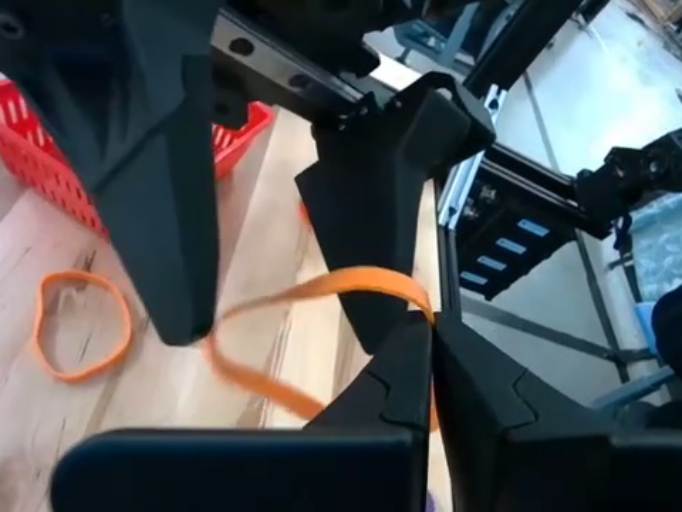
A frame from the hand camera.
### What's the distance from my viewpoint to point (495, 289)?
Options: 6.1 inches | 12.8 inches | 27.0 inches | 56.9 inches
27.0 inches

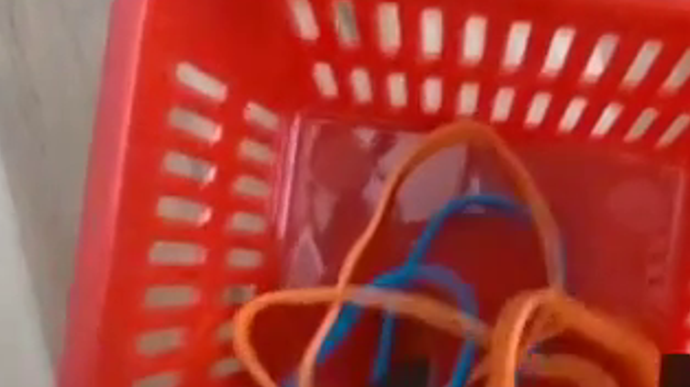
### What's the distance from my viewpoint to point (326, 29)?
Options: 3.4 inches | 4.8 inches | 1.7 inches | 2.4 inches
4.8 inches

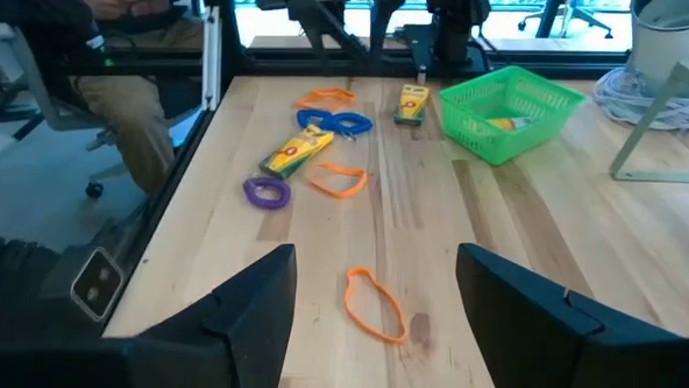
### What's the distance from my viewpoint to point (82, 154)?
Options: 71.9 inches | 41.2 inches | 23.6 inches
71.9 inches

